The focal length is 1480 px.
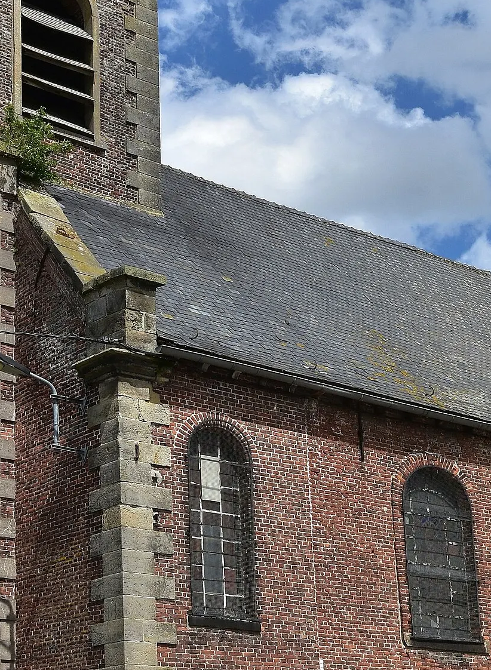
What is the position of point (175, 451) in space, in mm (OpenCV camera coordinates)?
(-772, 1290, 16799)

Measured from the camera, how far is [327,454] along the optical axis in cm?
1850

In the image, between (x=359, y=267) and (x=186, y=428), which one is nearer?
(x=186, y=428)

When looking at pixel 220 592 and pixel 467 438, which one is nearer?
pixel 220 592

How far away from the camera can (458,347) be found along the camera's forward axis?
22838 mm

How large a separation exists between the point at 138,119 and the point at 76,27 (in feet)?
5.22

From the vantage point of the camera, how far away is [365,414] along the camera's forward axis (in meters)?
19.1

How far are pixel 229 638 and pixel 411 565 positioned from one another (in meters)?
3.34

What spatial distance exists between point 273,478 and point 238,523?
742 mm

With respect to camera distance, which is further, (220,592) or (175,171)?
(175,171)

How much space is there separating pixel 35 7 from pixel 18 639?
9422 mm

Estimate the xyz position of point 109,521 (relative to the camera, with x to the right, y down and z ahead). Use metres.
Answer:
(-1.43, 1.98, 16.16)

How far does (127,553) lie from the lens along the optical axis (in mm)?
15936

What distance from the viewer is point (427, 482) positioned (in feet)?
64.9

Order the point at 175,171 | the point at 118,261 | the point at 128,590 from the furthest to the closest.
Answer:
the point at 175,171, the point at 118,261, the point at 128,590

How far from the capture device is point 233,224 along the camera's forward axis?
22705 millimetres

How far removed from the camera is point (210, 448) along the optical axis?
17379mm

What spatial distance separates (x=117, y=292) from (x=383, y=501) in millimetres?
4660

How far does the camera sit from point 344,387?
18666 mm

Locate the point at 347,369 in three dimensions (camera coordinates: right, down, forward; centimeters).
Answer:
(134, 45, 1945)

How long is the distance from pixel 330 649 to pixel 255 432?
2703 millimetres

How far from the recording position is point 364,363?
1998cm

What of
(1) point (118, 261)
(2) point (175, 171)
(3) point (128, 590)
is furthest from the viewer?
(2) point (175, 171)
